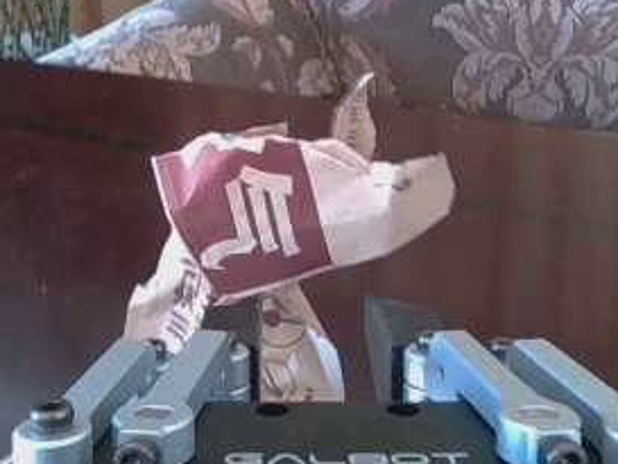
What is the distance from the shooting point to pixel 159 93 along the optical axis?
1.531 feet

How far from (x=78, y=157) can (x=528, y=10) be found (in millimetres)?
1005

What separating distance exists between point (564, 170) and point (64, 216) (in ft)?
0.664

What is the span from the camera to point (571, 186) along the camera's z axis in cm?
34.9

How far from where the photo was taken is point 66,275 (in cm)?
31.7

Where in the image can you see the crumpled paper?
[295, 218]

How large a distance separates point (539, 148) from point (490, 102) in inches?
37.08

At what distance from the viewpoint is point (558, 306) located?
0.954 ft

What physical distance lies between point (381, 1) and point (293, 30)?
14.9 cm

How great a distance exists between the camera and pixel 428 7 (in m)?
1.306

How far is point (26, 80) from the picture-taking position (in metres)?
0.497

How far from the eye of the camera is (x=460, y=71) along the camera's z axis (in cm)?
131.2

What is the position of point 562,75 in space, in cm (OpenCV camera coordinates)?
(36.1, -22.4, 125.9)

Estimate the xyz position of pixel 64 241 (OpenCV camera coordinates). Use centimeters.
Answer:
(-9.3, 0.3, 33.8)

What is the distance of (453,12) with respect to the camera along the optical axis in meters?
1.298
